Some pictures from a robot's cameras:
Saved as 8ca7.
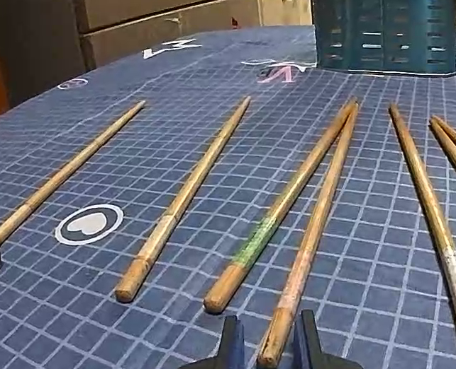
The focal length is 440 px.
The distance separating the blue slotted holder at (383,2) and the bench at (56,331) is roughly 0.38 meters.
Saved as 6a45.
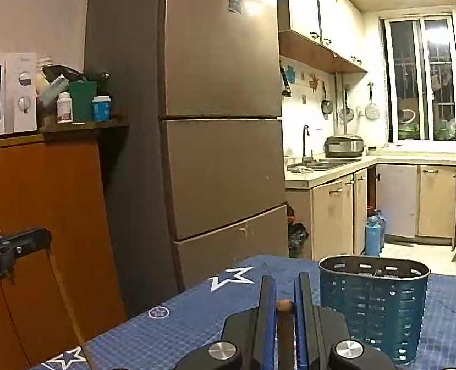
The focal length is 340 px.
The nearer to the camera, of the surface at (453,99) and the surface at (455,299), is the surface at (455,299).
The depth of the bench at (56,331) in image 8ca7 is 0.14 meters.
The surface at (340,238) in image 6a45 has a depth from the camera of 2.09 meters.
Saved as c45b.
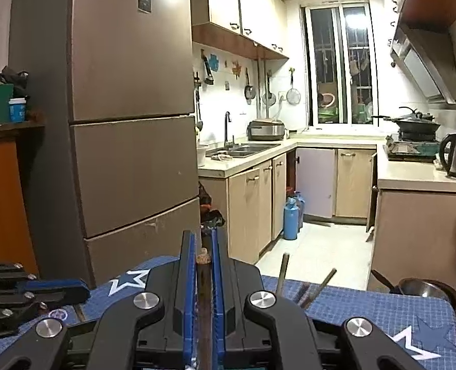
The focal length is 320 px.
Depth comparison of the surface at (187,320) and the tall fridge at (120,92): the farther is the tall fridge at (120,92).
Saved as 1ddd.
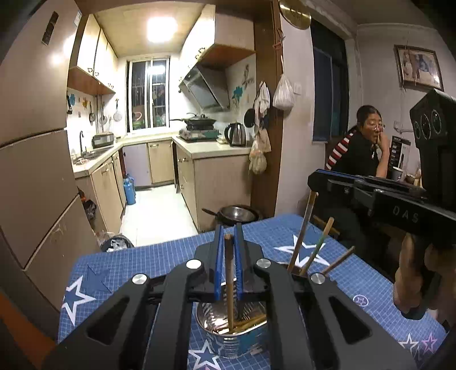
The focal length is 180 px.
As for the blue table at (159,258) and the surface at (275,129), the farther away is the surface at (275,129).
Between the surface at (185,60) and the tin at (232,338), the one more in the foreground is the tin at (232,338).
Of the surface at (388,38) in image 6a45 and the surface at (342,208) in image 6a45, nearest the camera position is the surface at (342,208) in image 6a45.
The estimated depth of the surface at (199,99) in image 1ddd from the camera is 2.16 meters.
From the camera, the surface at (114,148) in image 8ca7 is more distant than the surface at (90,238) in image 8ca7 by 0.10 meters.
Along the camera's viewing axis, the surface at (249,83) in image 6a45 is 1.15 meters out.
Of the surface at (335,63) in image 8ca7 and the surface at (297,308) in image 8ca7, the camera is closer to the surface at (297,308) in image 8ca7.
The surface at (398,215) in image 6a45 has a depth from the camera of 2.75 meters.
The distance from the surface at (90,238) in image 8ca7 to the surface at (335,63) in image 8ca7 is 0.31 meters.
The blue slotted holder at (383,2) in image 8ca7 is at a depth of 0.37 meters.
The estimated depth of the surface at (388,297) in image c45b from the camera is 0.59 meters.
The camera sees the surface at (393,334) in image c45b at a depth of 0.48 meters.
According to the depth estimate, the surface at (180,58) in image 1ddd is 2.20 meters from the camera.
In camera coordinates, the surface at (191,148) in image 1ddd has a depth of 1.42 meters.
